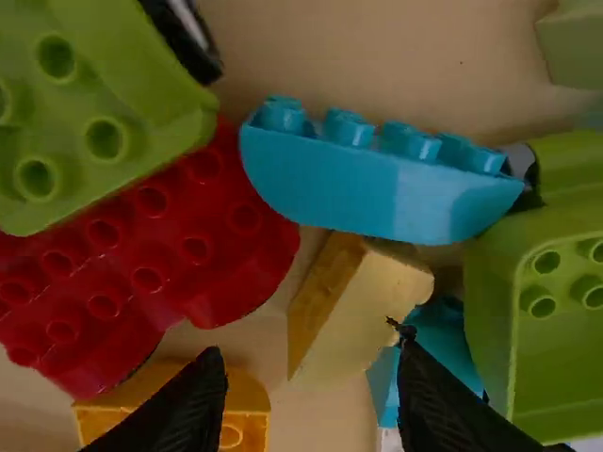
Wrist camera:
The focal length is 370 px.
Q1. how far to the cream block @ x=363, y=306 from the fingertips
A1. roughly 2.0 cm

